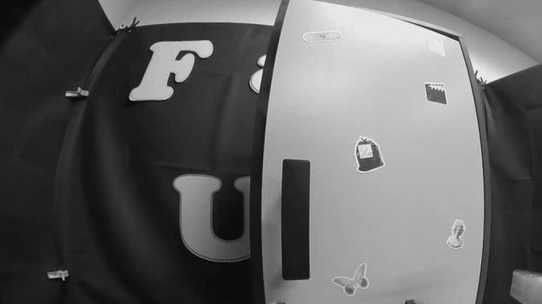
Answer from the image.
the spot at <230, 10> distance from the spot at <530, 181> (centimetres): 167.2
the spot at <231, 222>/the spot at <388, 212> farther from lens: spot at <231, 222>
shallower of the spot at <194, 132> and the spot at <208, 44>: spot at <194, 132>
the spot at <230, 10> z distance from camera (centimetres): 105.1
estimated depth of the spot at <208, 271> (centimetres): 68.1
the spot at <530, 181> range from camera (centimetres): 70.0
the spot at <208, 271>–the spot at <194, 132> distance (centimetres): 48.5
